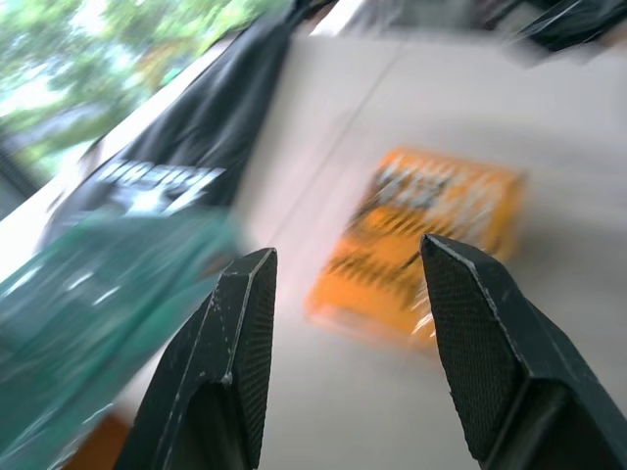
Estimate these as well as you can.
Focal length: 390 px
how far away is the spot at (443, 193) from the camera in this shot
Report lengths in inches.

Around 14.5 inches.

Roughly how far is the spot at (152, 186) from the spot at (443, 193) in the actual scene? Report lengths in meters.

Around 0.303 meters.

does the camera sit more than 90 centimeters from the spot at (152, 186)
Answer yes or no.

No.

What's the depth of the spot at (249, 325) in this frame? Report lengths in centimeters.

Around 7.1 centimeters.

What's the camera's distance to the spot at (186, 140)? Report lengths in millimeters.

Around 460 millimeters.

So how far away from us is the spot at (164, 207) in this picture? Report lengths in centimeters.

Around 40.1 centimeters.

